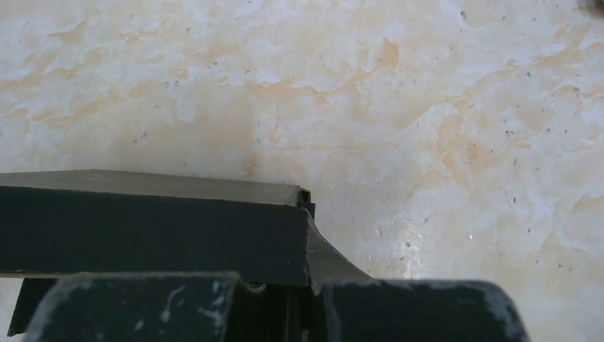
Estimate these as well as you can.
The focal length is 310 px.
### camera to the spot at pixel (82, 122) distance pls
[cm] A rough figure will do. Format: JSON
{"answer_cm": 20}

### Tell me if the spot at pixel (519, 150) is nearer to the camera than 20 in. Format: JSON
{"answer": true}

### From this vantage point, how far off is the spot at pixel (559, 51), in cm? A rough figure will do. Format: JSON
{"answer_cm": 19}

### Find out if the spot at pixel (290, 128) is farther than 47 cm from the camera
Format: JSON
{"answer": false}

